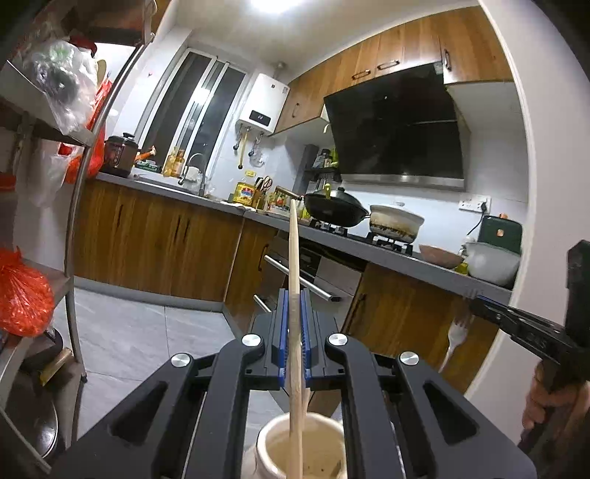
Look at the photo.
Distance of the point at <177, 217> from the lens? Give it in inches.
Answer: About 50.6 inches from the camera.
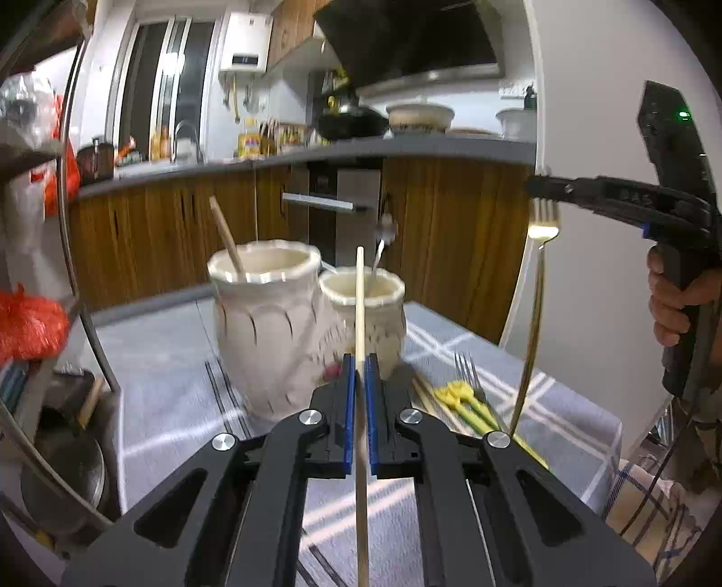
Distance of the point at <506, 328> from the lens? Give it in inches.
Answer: About 15.1 inches from the camera.
